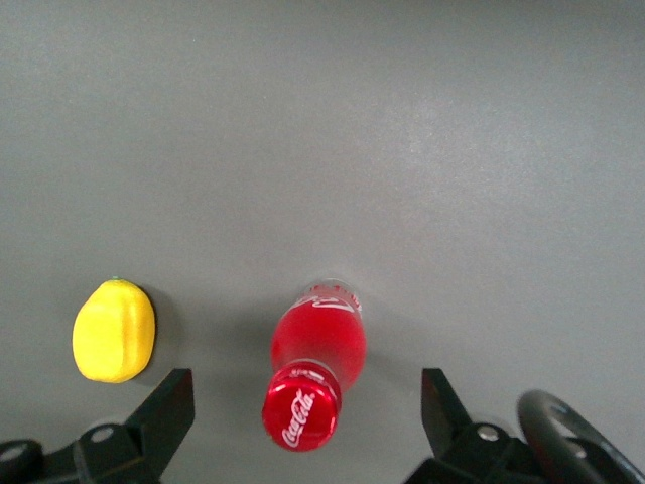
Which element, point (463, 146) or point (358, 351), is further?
point (463, 146)

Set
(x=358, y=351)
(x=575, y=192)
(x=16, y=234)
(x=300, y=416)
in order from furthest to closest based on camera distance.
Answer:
(x=16, y=234)
(x=575, y=192)
(x=358, y=351)
(x=300, y=416)

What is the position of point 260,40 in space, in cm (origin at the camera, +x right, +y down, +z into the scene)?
(-5.3, -15.9, 30.4)

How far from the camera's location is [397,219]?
11.94 inches

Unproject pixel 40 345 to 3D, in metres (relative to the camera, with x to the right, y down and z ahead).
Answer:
(-0.238, 0.086, 0.320)

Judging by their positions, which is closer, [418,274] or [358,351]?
[358,351]

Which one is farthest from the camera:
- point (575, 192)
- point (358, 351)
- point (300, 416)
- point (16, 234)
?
point (16, 234)

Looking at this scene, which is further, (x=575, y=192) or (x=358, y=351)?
(x=575, y=192)

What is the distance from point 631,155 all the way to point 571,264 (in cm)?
9.4

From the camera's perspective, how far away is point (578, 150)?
29.6cm

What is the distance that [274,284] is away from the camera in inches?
12.16

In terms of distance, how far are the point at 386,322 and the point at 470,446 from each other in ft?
0.711

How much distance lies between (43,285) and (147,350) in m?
0.109

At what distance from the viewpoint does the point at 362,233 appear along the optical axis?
1.000 feet

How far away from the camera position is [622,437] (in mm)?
300

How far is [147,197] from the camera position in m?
0.312

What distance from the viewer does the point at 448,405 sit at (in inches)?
4.31

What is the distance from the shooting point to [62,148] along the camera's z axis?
1.029 feet

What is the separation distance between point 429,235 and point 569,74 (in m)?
0.163

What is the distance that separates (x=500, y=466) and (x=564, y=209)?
0.269m

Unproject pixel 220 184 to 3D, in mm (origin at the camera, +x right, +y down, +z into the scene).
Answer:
(-85, -46, 309)

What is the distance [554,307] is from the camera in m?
0.300

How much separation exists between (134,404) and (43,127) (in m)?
0.239
